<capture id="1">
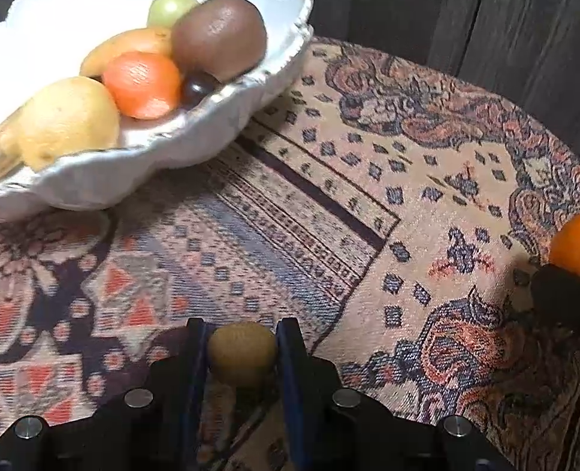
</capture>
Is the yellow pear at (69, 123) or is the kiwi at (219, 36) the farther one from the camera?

the kiwi

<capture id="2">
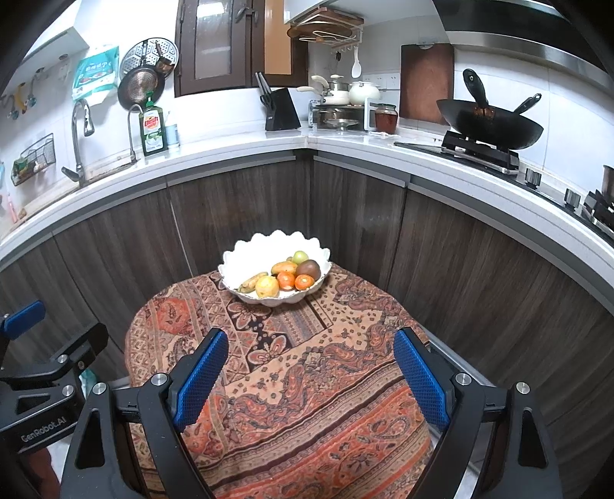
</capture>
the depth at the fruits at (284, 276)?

57.3 centimeters

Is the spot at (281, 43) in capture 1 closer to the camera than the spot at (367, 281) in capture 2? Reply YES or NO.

YES

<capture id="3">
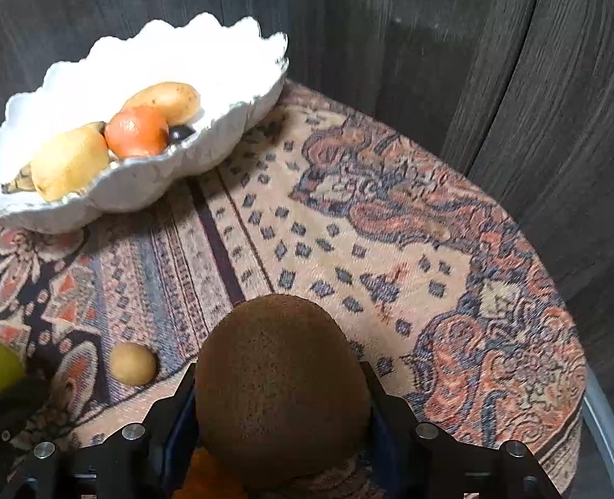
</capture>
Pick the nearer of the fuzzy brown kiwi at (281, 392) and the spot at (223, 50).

the fuzzy brown kiwi at (281, 392)

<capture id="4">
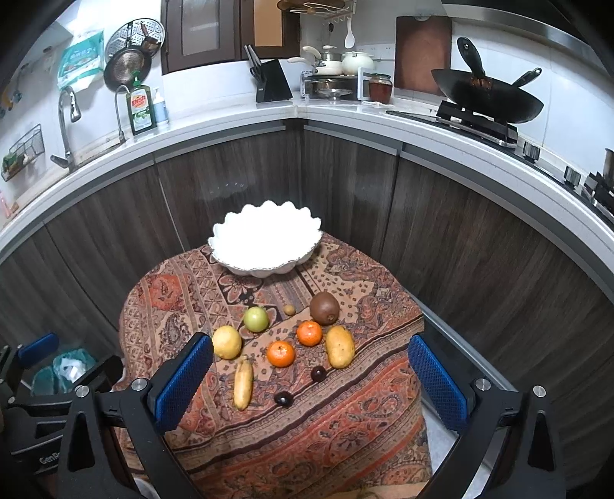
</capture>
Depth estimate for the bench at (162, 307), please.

47.0 centimeters

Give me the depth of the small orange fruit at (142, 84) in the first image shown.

18.0 centimeters

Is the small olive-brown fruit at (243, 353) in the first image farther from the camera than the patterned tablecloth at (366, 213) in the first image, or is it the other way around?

the patterned tablecloth

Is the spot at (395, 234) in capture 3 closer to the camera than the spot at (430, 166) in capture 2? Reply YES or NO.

YES

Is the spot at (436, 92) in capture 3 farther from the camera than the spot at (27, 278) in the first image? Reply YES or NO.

YES

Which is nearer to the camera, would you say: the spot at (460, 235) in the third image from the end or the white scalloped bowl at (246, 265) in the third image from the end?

the spot at (460, 235) in the third image from the end

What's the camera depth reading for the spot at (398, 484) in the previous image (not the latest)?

5.7 centimeters

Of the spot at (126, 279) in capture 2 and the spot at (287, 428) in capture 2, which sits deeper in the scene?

the spot at (126, 279) in capture 2

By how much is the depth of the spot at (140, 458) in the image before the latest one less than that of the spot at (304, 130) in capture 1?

15.6 centimeters

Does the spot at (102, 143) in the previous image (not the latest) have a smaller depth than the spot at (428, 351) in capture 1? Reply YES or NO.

NO

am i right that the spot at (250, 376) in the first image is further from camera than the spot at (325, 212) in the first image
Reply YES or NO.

NO

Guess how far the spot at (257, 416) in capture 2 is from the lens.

32.8 centimeters

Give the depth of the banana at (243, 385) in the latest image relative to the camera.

33.4 centimeters

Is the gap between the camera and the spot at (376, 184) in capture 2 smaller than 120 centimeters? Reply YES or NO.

YES

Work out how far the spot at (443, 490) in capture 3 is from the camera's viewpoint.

5.0 centimeters

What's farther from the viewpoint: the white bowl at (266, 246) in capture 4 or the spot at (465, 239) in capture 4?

the white bowl at (266, 246) in capture 4

